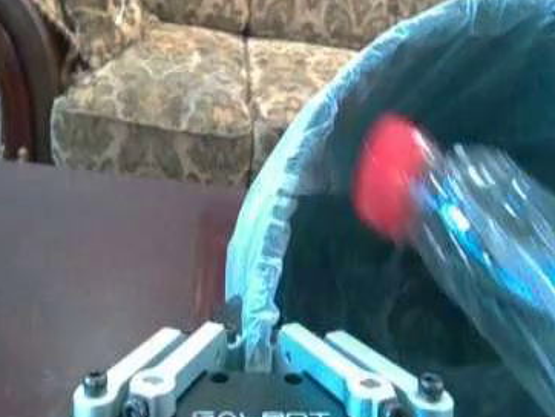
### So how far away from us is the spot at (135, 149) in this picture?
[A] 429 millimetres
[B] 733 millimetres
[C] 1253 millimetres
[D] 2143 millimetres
C

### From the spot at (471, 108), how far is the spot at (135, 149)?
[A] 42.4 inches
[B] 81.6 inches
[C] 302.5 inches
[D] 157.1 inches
A

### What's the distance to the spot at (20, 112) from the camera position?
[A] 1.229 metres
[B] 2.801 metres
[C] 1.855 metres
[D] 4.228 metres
A

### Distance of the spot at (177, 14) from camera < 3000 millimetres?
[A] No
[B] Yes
B

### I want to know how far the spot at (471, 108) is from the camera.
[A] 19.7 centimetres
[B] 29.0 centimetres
B

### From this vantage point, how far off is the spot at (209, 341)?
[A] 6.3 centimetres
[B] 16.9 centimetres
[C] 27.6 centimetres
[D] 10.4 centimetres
B

